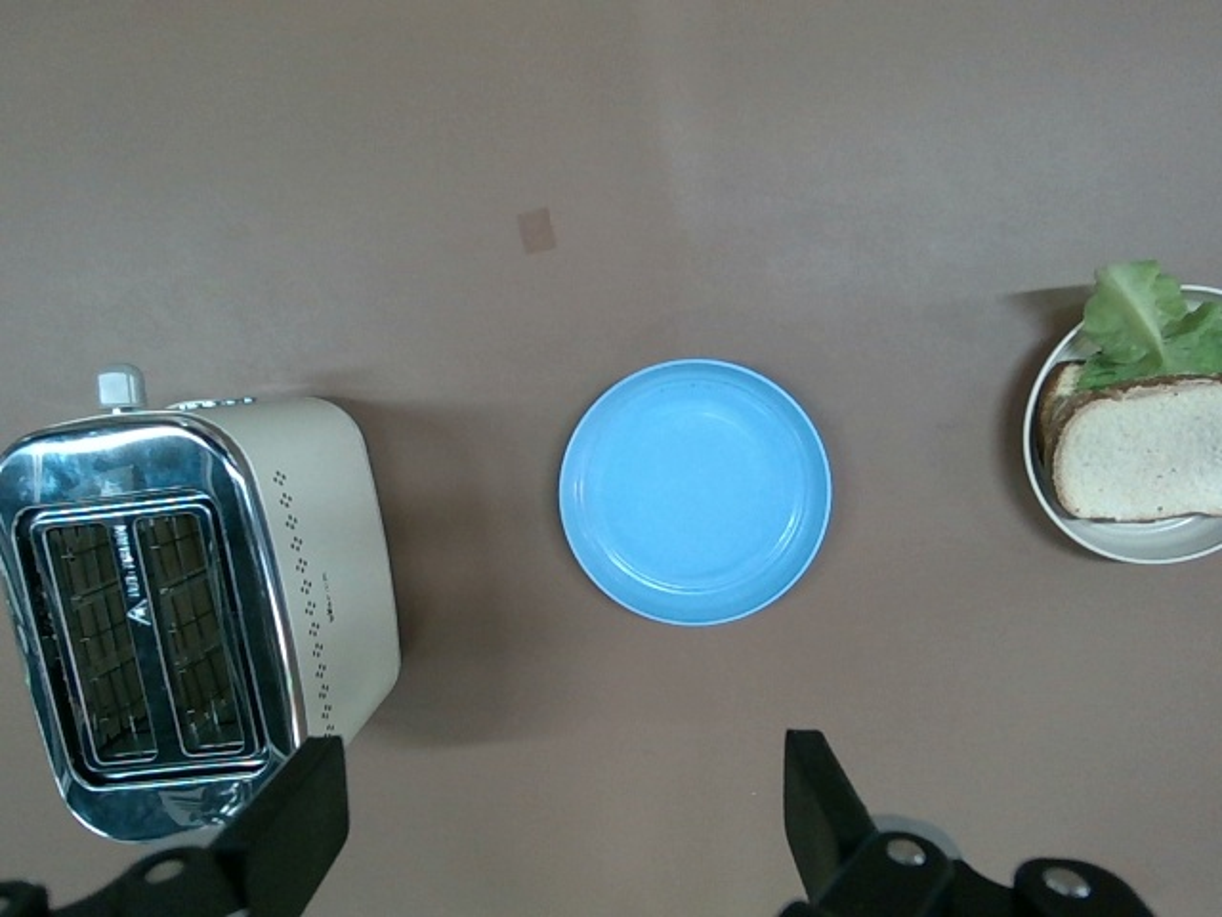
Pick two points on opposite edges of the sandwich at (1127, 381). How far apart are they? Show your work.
Actual size ≈ 18.3 cm
Endpoints: (1127, 262), (1127, 520)
Size in the image = 520 − 262 = 258 px
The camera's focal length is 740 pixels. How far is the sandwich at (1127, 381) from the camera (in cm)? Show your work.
Depth = focal length × actual size ÷ size in the image = 740 × 18.3 ÷ 258 = 52.5 cm
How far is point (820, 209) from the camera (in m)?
0.53
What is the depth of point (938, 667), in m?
0.58
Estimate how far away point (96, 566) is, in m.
0.41
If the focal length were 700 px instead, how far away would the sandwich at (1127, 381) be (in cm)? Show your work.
Depth = focal length × actual size ÷ size in the image = 700 × 18.3 ÷ 258 = 49.7 cm
